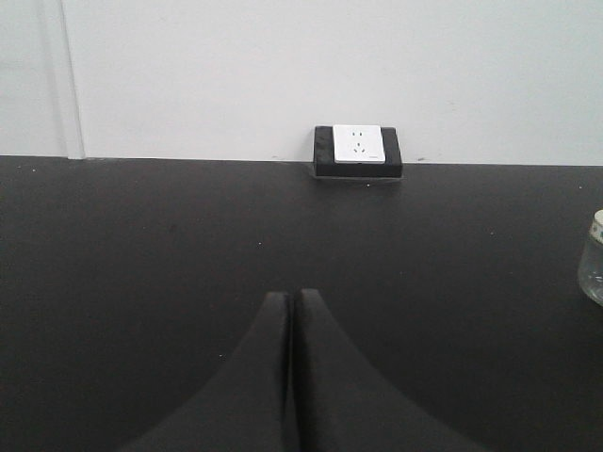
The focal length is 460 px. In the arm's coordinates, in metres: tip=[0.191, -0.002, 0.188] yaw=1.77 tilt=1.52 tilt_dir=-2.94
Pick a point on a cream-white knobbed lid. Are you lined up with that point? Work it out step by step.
Cream-white knobbed lid: at (597, 223)
Where the gripper would land if it went straight down: below the picture
Error right in the picture ≈ 0.288 m
Error up in the picture ≈ 0.283 m
Picture right, in the arm's axes = (cos(yaw), sin(yaw)) = (cos(1.77), sin(1.77)) = (-0.198, 0.980)
Picture up, in the arm's axes = (-sin(yaw), cos(yaw)) = (-0.980, -0.198)
Move = error right * picture right + error up * picture up = 0.288 * (-0.198, 0.980) + 0.283 * (-0.980, -0.198) = (-0.334, 0.226) m
Target = tip + move = (0.191, -0.002) + (-0.334, 0.226) = (-0.143, 0.224) m
Length of the move = sqrt((-0.334)^2 + 0.226^2) = 0.403 m
Lined up (within 0.02 m)? 0.403 >= 0.02, so no
